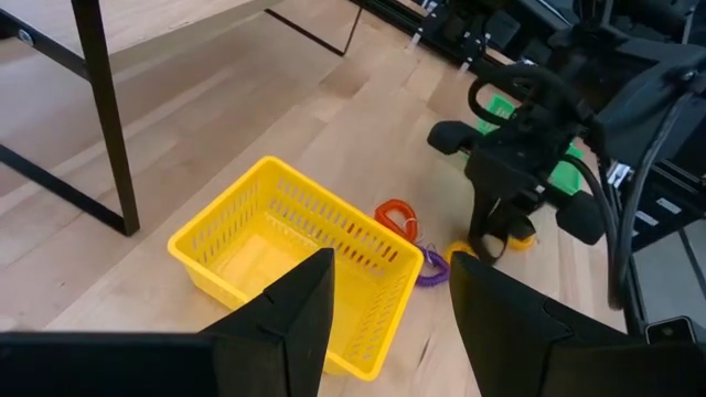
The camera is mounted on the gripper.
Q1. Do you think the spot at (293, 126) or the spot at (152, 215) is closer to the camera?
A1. the spot at (152, 215)

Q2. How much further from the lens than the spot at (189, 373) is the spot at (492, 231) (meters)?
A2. 0.366 m

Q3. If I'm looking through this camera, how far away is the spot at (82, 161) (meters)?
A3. 0.298 m

